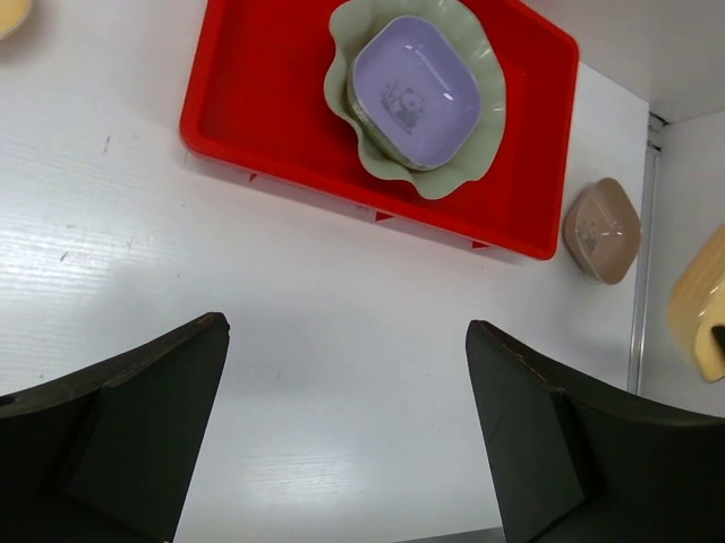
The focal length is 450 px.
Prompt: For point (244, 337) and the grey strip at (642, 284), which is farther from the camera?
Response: The grey strip at (642, 284) lies farther out.

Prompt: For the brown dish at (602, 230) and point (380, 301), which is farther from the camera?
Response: The brown dish at (602, 230) lies farther out.

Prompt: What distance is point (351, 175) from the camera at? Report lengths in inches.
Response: I'd estimate 19.1 inches.

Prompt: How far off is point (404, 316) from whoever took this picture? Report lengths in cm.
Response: Close to 52.3 centimeters.

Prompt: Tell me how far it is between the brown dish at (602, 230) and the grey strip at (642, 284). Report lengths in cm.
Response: Estimated: 16.5 centimeters.

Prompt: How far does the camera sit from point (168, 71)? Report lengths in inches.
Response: Depth: 15.8 inches.

